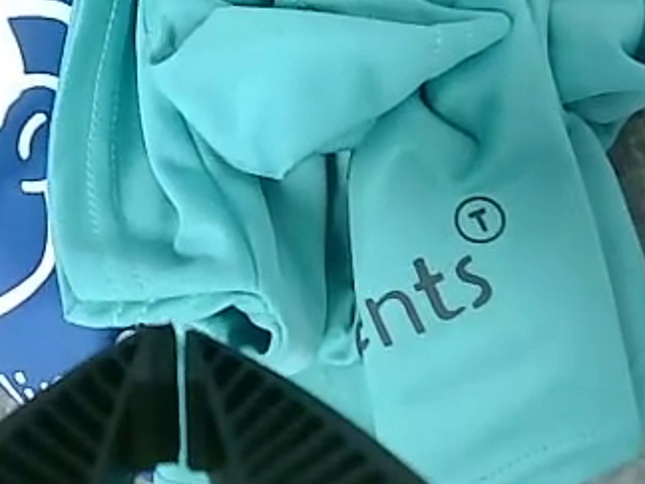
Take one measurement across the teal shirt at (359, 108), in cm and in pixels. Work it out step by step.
True size: about 14.2 cm
Edges: (63, 75), (615, 137)
Size in the image = sqrt((615 - 63)^2 + (137 - 75)^2) = 555 px
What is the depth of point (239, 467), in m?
0.102
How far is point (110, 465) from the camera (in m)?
0.105
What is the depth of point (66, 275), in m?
0.204
